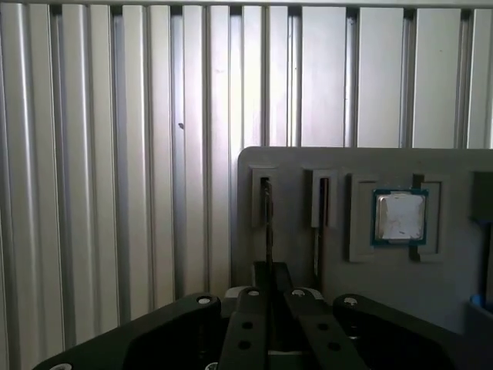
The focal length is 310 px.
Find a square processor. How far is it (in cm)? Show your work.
Position in the image: (399, 210)
Edges: (399, 243), (401, 189)
Size in the image = sqrt((401 - 399)**2 + (243 - 189)**2) = 54 px
Actual size ~ 3.5 cm
Distance = focal length * actual size / size in the image = 310 * 3.5 / 54 = 20.1 cm
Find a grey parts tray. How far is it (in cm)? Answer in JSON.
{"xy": [428, 280], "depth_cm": 20.9}
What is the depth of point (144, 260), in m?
0.213
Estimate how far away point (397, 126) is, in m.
0.209
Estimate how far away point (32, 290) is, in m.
0.213
